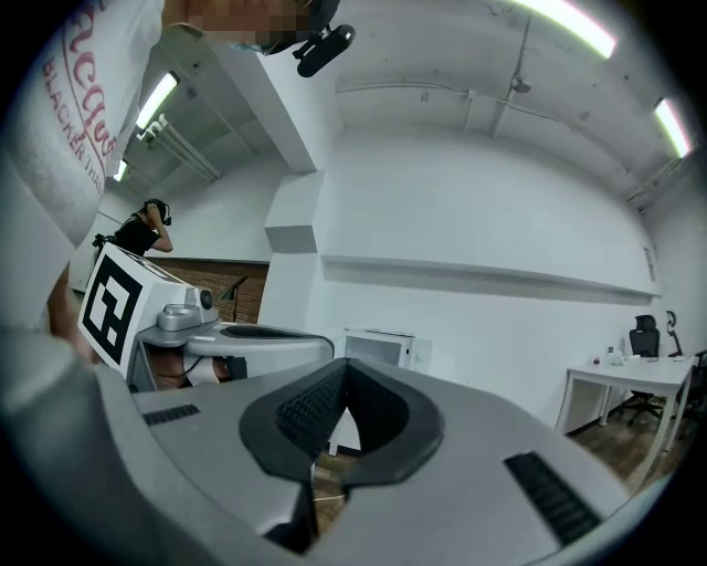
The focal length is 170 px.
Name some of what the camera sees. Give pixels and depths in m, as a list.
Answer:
- microwave [380, 349]: 0.998 m

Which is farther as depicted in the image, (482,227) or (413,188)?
(413,188)

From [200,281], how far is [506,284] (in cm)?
305.2

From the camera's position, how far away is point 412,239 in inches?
40.97

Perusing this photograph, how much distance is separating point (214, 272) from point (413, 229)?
81.20 inches

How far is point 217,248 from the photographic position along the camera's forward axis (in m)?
1.472

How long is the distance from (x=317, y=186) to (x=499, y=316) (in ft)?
5.231

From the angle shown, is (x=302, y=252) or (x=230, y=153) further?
(x=230, y=153)

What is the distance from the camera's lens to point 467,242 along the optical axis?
3.146 ft

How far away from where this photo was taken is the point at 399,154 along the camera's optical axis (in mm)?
1237

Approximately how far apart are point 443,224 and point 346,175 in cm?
88.5

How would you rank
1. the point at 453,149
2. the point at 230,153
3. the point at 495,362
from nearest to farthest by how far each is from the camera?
the point at 495,362 → the point at 453,149 → the point at 230,153

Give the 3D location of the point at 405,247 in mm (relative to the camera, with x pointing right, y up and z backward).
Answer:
(336, 210, -1037)

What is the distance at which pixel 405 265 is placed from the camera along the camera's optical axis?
1132 millimetres

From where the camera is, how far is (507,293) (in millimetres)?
961

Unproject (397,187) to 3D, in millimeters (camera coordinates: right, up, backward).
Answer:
(330, 703, -1157)

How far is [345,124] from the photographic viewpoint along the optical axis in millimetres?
1496

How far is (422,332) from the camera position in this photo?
104.0 centimetres
